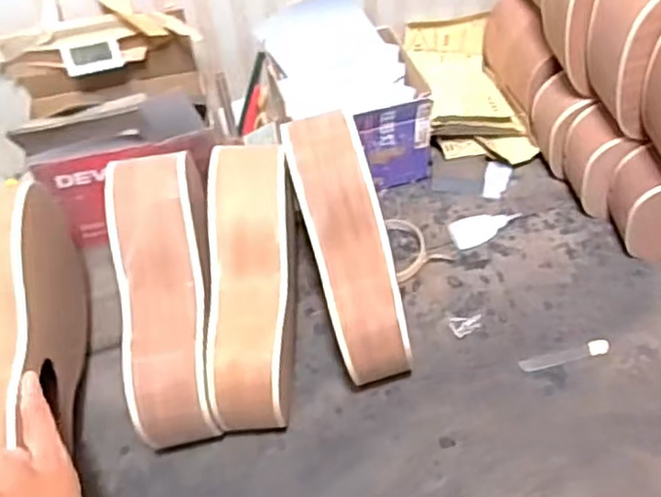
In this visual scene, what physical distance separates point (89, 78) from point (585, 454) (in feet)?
2.194

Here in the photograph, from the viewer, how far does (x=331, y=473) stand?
68.2 cm

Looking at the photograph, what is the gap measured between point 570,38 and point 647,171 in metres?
0.170

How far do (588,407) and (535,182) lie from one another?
0.313 meters

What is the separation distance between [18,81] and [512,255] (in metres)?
0.602

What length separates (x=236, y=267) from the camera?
0.619 meters

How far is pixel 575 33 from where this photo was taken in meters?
0.656

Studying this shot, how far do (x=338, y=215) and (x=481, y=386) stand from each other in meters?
0.249

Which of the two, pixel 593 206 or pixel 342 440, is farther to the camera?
pixel 593 206

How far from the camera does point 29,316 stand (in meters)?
0.563

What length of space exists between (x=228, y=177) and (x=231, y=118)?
262mm

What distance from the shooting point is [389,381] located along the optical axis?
0.733 meters

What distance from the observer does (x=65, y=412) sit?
2.093ft

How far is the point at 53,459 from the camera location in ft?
1.689

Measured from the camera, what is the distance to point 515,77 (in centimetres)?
83.9

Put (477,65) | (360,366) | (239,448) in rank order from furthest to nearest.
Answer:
(477,65) > (239,448) > (360,366)

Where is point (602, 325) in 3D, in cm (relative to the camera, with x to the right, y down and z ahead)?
(30.7, 8.6, 73.8)

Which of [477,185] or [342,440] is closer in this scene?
[342,440]

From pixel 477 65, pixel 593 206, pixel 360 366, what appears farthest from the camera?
pixel 477 65

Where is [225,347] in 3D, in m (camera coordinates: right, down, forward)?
(-0.086, 0.083, 0.601)

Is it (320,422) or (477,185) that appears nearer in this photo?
(320,422)

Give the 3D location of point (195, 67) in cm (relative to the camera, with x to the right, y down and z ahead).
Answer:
(-15.7, -21.8, 82.0)

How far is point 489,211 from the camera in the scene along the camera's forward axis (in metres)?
0.852
